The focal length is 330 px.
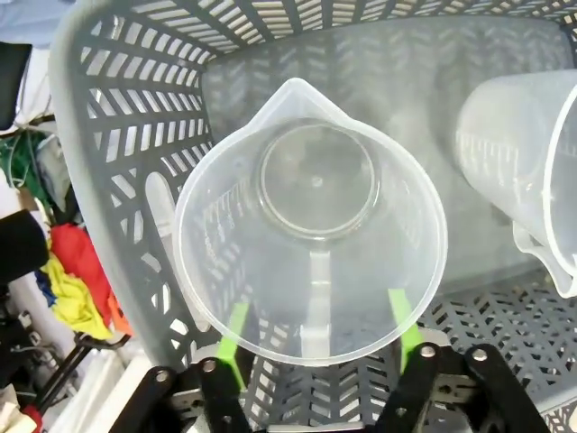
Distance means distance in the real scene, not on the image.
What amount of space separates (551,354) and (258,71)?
10.13 inches

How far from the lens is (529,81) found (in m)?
0.111

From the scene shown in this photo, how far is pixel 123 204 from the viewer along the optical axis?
11.5 cm

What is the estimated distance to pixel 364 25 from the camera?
0.575ft

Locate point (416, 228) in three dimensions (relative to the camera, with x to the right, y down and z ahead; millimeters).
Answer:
(51, 3, 126)

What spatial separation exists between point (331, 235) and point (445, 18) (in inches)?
6.61

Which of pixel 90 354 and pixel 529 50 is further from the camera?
pixel 90 354

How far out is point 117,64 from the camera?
4.23 inches

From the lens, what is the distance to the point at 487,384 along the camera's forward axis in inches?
2.96

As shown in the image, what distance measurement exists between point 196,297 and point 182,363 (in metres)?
0.042

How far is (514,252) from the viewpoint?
0.708 ft

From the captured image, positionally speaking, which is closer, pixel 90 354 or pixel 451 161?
pixel 451 161

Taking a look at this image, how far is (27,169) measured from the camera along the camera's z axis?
3.310 feet

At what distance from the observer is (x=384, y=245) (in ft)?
0.547

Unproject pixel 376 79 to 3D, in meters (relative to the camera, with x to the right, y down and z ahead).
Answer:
(0.054, -0.089, 0.187)

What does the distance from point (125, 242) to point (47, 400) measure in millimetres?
1487

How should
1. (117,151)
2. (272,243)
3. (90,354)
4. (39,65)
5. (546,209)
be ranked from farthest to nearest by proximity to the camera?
(90,354), (39,65), (272,243), (117,151), (546,209)
